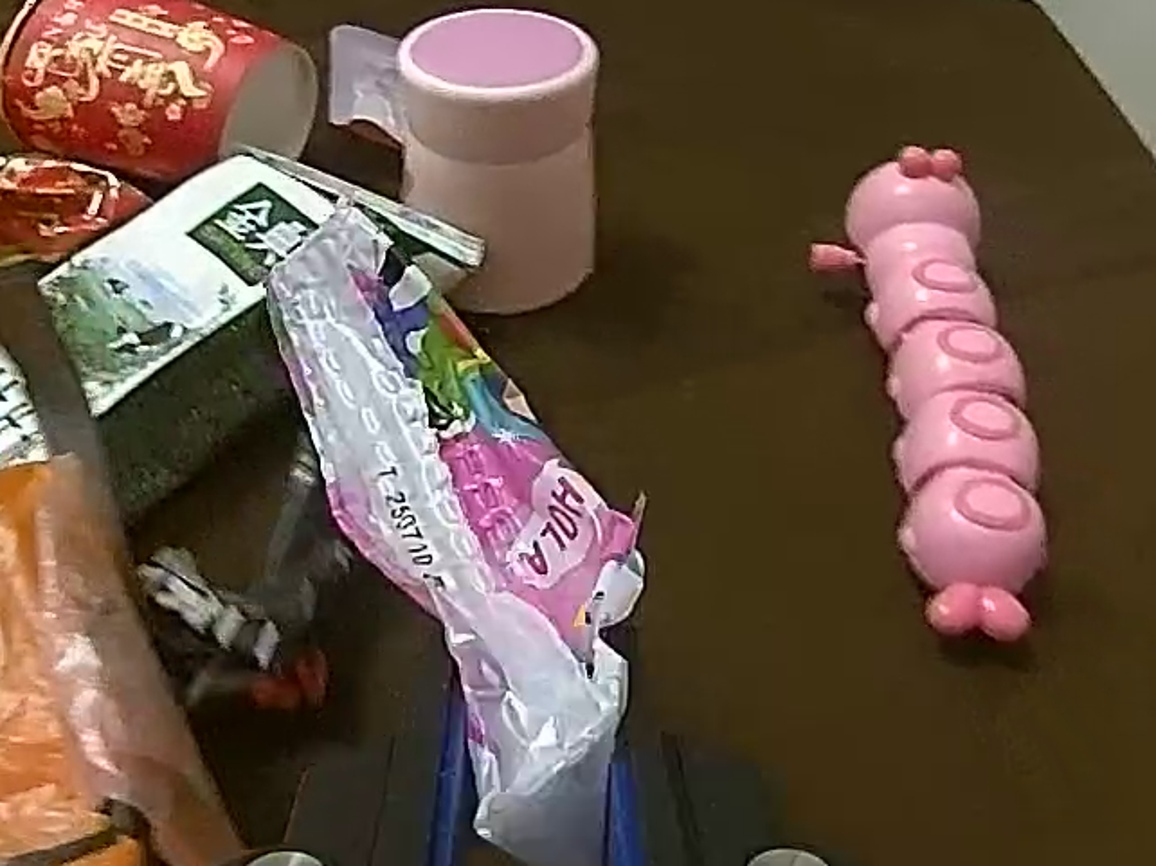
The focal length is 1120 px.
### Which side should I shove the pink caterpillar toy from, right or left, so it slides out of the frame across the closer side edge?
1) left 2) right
1

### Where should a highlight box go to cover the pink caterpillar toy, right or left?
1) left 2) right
2

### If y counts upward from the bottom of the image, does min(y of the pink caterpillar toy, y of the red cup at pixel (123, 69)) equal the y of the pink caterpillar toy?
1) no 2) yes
2

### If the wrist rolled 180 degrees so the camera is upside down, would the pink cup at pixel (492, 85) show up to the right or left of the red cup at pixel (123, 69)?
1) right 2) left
2

